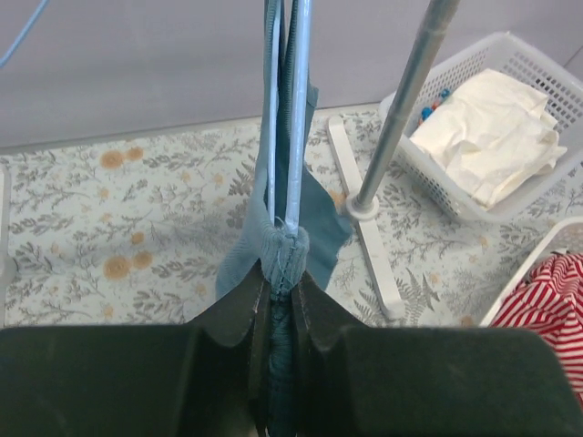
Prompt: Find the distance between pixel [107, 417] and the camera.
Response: 3 cm.

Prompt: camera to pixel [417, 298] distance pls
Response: 56 cm.

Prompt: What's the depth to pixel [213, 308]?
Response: 9 cm.

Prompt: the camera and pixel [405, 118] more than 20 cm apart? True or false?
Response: True.

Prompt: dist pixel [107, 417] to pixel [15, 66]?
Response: 66 cm.

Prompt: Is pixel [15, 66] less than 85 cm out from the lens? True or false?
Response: True.

